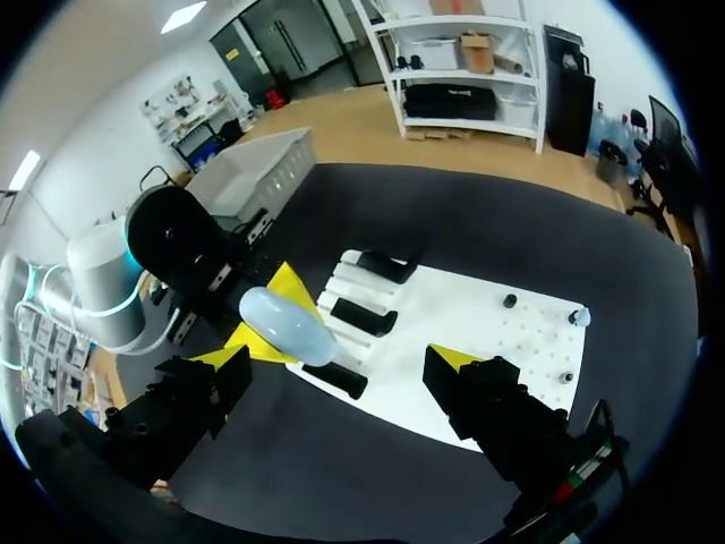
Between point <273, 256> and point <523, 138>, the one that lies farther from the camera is point <523, 138>.
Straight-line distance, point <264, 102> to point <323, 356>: 4777 millimeters.
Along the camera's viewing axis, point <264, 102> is 3487 millimeters out.
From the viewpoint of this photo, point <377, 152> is 1720 millimeters away.
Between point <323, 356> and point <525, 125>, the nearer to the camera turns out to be point <323, 356>.
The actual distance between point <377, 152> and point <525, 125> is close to 1194 millimeters.
